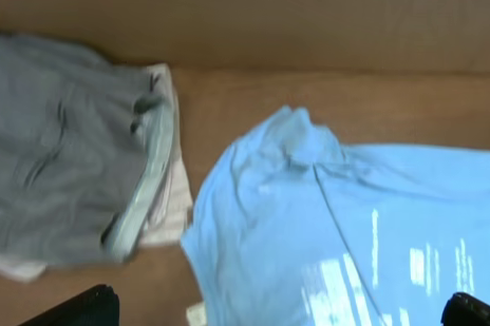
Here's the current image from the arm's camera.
Question: side-to-side offset of the light blue T-shirt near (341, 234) from fingertips
In inches, please. Return JSON. Use signs: + is right.
Answer: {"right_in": 3.1}

Question: side-to-side offset of the white tag near (195, 312) from fingertips
In inches, please. Return JSON. Count right as positive.
Answer: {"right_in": -4.3}

Question: Along the gripper's forward direction, how far do the fingertips have left to the white tag near (195, 312)? In inches, please. Return JSON.
Answer: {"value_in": 9.5}

Question: If the end effector travels 5 in straight along where it's pointed, does it stop short of the light blue T-shirt? Return JSON.
Answer: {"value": true}

